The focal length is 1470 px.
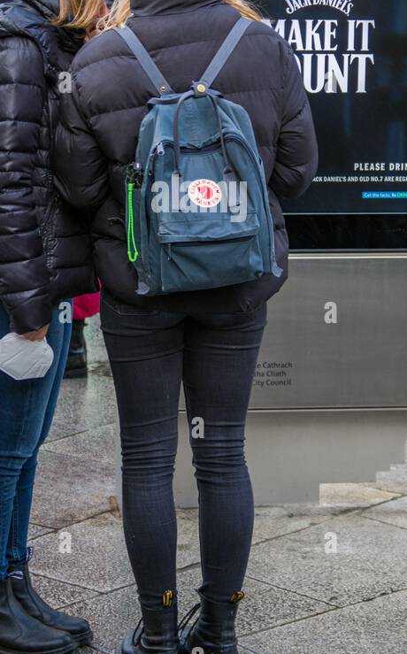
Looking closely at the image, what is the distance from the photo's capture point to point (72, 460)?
220 inches

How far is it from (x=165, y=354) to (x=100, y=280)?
0.83 feet

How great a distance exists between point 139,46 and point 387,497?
225 centimetres

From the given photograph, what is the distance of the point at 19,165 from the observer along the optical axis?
11.6 ft

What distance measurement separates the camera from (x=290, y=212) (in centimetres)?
500

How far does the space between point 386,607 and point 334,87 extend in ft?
5.69

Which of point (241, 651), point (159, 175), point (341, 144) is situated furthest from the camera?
point (341, 144)

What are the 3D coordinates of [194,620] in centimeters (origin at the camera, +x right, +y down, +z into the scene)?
(-3, 81, 411)

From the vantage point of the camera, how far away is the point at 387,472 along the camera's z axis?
17.1 feet

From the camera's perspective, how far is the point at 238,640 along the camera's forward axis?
4.09 meters

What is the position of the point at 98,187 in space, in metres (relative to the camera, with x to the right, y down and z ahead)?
(-0.26, -0.34, 3.61)

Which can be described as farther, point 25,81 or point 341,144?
point 341,144

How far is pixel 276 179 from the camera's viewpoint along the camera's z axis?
3758mm

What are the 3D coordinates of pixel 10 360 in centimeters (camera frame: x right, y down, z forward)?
(-48, 8, 365)

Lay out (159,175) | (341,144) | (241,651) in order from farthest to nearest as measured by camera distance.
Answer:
(341,144), (241,651), (159,175)

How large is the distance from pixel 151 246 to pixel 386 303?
1.74 metres

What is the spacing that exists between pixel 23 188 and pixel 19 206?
45 millimetres

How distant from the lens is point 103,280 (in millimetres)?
3643

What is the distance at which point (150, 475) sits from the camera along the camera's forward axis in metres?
3.74

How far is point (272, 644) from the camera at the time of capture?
4045mm

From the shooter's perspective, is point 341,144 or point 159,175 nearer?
point 159,175

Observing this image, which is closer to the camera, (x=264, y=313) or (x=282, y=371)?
(x=264, y=313)

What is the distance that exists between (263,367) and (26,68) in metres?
1.77
